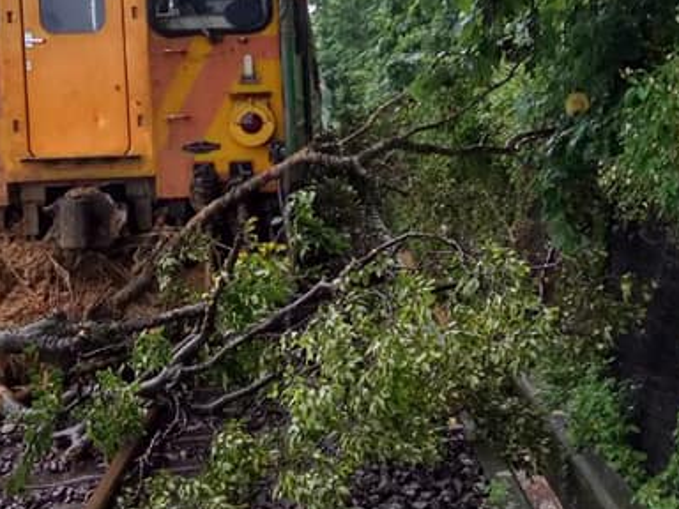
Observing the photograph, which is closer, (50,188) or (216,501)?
(216,501)

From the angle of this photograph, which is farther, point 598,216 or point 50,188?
point 50,188

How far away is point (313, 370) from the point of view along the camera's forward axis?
5.16 m

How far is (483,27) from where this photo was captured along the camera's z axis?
4.28 m

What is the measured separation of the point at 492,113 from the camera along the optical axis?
7037 millimetres

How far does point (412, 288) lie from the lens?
4486 millimetres

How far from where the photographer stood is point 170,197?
6.65 meters

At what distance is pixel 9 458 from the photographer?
5.64 metres

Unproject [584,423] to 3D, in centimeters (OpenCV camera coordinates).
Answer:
(108, 73, 476)

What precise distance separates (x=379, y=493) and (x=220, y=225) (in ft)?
8.07

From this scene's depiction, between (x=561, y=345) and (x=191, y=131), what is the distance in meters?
2.92

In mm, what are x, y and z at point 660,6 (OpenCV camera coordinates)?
(1323, -1028, 4281)

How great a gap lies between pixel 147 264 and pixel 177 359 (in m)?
0.87

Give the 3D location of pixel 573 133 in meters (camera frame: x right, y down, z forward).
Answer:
(1.03, -0.54, 4.64)

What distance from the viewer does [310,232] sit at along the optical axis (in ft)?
21.8

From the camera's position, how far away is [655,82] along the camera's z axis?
3879 millimetres

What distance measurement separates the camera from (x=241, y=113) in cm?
665

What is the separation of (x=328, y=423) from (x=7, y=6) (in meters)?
3.77

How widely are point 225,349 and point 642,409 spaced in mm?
2139

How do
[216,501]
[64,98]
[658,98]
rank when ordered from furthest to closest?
[64,98], [216,501], [658,98]

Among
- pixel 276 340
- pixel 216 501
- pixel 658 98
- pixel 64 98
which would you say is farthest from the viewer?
pixel 64 98

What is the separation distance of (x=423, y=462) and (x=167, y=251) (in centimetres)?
214

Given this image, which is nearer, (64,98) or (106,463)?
(106,463)
